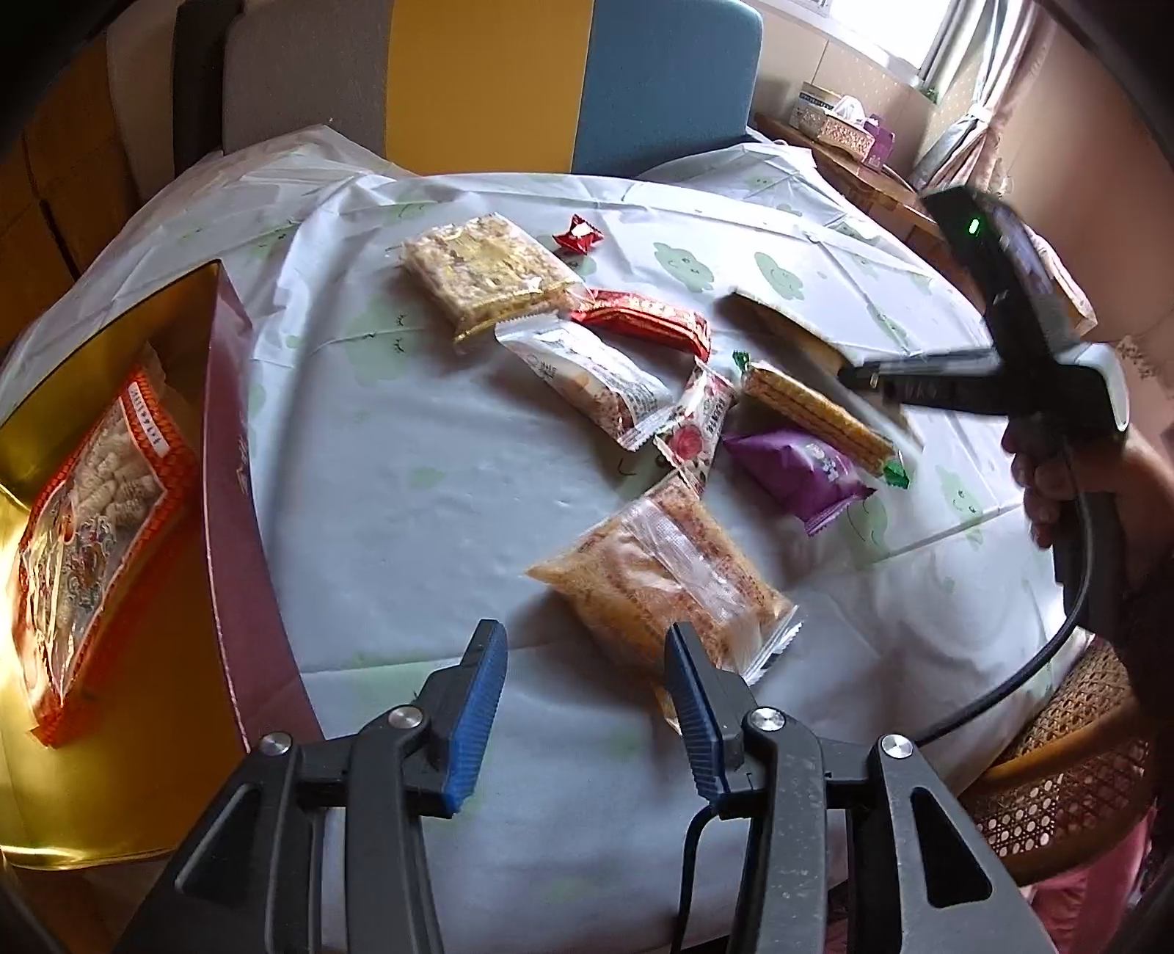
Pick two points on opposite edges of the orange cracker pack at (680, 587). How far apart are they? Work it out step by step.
True size: about 6.0 cm
Endpoints: (607, 652), (733, 542)
Size in the image = sqrt((733 - 607)^2 + (652 - 542)^2) = 167 px
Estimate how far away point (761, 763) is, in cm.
6.7
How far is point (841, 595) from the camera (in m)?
0.18
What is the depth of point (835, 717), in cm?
15.5
